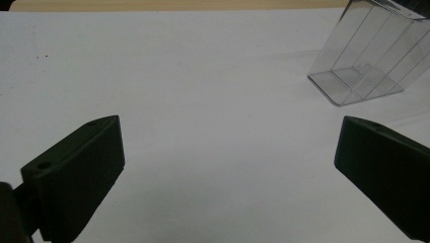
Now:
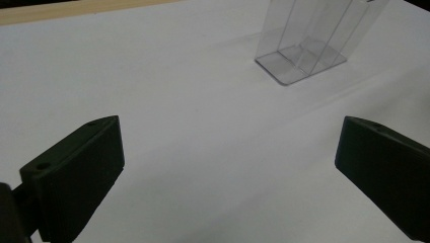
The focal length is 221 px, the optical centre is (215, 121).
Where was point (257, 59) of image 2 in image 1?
[310, 75]
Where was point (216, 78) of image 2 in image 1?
[268, 88]
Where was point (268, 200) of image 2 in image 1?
[315, 217]
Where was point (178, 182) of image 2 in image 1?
[227, 182]
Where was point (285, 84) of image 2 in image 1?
[338, 105]
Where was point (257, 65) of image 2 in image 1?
[309, 81]
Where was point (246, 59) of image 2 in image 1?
[299, 74]
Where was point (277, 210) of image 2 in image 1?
[324, 228]
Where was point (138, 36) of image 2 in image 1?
[197, 38]
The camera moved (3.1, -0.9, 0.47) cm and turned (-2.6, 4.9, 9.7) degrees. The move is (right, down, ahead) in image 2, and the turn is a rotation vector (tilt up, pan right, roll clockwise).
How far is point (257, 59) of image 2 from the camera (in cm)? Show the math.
In image 1: (310, 75)
Lens distortion: small
Without the rotation = (310, 75) rotated by (2.6, -4.9, -9.7) degrees = (280, 52)
Disparity in x = 280 - 257 = 23 px
Pixels from centre = 280 - 215 = 65 px
Depth = (focal length * move right - pixels from centre * move ahead) / disparity = (221 * 3.1 - 65 * 0.47) / 23 = (685.1 - 30.55) / 23 = 654.55 / 23 = 28.5 cm
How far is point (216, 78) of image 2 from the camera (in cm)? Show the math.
In image 1: (268, 88)
Lens distortion: small
Without the rotation = (268, 88) rotated by (2.6, -4.9, -9.7) degrees = (242, 71)
Disparity in x = 242 - 216 = 26 px
Pixels from centre = 242 - 215 = 27 px
Depth = (focal length * move right - pixels from centre * move ahead) / disparity = (221 * 3.1 - 27 * 0.47) / 26 = (685.1 - 12.69) / 26 = 672.41 / 26 = 25.9 cm
